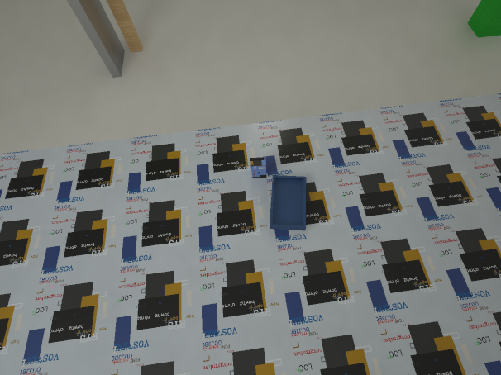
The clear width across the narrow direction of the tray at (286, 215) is 2.7 inches.
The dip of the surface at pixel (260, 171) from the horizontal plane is 90 degrees.
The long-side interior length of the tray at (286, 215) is 4.7 inches.
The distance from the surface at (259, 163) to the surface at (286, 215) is 5.3 inches.
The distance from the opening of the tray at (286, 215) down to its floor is 0.3 inches.
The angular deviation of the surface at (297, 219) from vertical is 90 degrees.
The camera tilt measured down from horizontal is 61 degrees.
